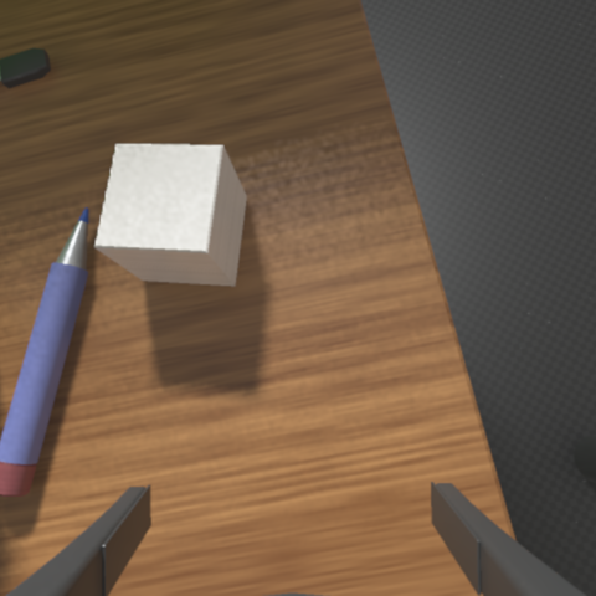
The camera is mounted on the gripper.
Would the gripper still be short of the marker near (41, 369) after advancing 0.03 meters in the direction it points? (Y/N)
Y
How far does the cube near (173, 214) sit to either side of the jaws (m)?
Around 0.049 meters left.
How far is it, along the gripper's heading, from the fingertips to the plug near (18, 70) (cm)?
About 12.7 centimeters along the axis.
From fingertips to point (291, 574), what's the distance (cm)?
6.9 centimeters, roughly.
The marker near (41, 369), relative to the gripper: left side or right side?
Going by the photo, left.
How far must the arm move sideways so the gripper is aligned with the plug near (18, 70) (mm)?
160 millimeters left, more or less.
